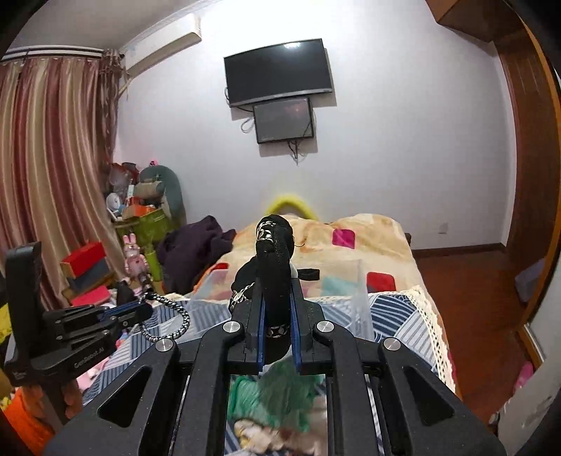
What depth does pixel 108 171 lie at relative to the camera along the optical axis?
1.61 metres

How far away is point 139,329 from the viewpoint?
0.35 meters

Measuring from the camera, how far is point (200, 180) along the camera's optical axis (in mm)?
1699

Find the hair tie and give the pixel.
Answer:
(173, 321)

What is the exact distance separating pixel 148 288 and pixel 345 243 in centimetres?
88.6

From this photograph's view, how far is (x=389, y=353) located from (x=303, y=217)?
1.56 meters

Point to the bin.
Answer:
[361,291]

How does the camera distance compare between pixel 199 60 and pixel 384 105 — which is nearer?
pixel 384 105

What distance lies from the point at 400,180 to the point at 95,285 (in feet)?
6.81

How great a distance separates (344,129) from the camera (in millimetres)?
1325

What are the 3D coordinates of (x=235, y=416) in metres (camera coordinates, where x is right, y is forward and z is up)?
(-0.037, 0.148, -0.174)

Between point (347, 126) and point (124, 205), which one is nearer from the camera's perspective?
point (347, 126)

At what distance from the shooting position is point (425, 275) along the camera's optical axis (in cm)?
131.1

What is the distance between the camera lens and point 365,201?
1485 millimetres

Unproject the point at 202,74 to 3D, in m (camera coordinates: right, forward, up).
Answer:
(-0.575, 1.345, 1.290)

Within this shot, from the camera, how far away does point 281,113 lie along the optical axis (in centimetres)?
130.8

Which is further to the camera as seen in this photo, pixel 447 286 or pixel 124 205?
pixel 124 205

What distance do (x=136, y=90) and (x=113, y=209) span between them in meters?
1.22

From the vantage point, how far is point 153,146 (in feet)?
5.47
